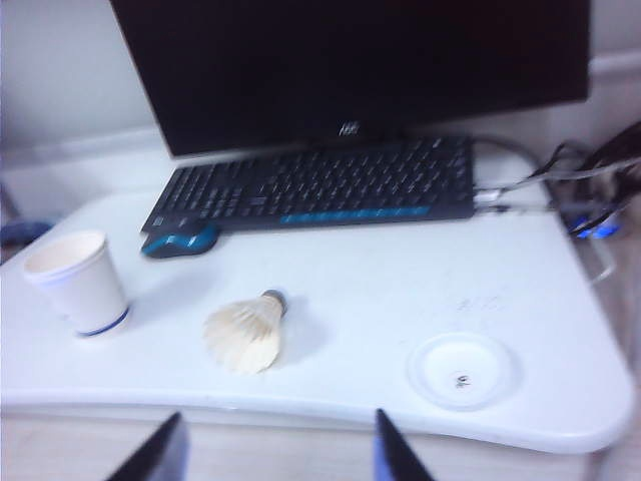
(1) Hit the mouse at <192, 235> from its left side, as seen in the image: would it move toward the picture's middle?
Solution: yes
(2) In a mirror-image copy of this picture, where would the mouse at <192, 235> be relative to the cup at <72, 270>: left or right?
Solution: left
